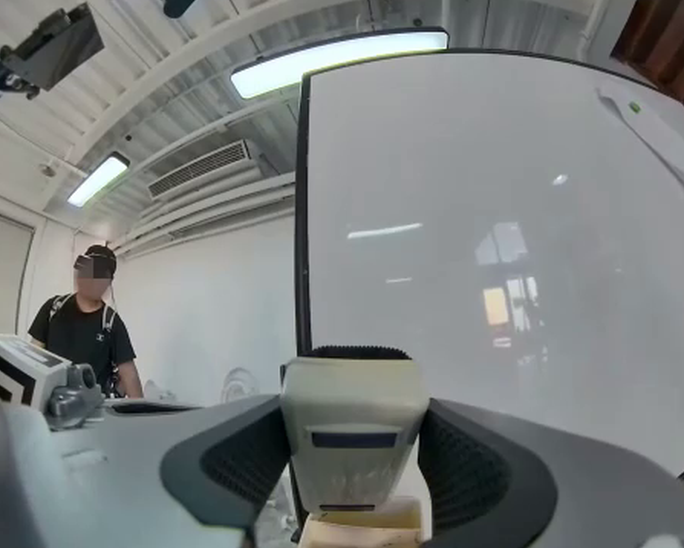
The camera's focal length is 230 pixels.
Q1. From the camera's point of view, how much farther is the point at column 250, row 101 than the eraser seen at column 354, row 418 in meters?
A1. 1.499 m

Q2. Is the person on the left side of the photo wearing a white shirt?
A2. No, the person is wearing a black shirt.

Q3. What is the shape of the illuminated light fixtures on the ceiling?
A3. The illuminated ceiling fixtures are long and roughly rectangular.

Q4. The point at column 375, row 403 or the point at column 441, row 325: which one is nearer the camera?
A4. the point at column 375, row 403

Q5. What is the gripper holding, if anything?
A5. The gripper is holding an off-white block with a dark, ridged top edge, which appears to be an eraser.

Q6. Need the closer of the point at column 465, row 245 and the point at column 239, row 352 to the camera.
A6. the point at column 465, row 245

